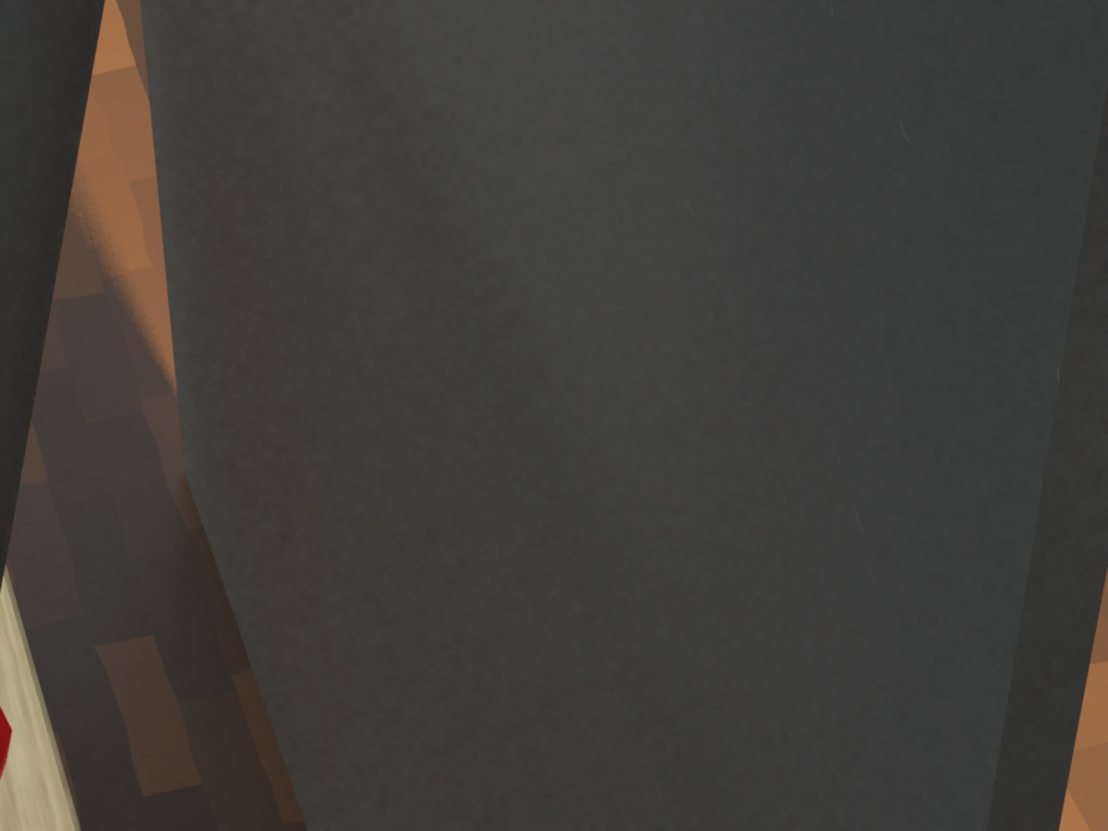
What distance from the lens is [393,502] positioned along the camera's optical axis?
59.03 inches

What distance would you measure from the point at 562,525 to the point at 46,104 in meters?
0.531

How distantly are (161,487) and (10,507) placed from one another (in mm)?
1439

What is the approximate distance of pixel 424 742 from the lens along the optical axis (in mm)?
1555

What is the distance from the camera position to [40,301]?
2.380ft

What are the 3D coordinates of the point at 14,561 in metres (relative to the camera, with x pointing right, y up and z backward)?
(-0.347, -0.094, -2.164)

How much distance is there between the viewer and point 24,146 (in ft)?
2.237

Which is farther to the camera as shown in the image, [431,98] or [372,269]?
[372,269]

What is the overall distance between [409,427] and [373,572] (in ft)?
0.592

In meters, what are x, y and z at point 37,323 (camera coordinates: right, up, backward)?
(-0.112, 0.020, -0.731)

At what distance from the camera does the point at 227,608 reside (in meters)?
2.137

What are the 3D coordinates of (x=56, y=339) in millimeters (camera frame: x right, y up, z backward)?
(-342, 52, -2313)

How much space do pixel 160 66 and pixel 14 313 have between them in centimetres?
122.7

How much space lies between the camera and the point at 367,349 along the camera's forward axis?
1.483m

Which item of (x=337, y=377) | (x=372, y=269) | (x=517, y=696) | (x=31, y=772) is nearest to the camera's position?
(x=31, y=772)

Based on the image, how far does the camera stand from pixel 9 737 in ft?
2.919

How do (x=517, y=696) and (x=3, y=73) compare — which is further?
(x=517, y=696)

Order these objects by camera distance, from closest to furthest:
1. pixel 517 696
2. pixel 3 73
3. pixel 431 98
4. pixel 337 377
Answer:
1. pixel 3 73
2. pixel 431 98
3. pixel 517 696
4. pixel 337 377

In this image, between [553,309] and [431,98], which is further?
[431,98]

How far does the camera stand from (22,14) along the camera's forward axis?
0.654 meters

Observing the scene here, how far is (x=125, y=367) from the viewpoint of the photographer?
7.523ft

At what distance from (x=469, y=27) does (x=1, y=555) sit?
16.53 inches

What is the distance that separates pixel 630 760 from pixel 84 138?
1393mm
